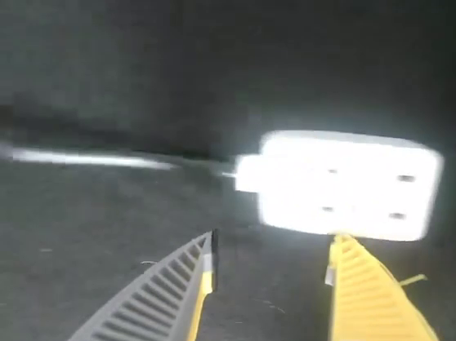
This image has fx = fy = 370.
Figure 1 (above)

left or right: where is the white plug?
Right.
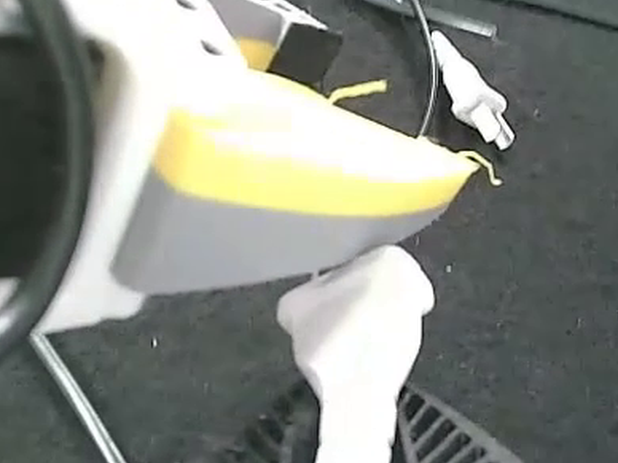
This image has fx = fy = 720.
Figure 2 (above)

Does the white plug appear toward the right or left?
Right.
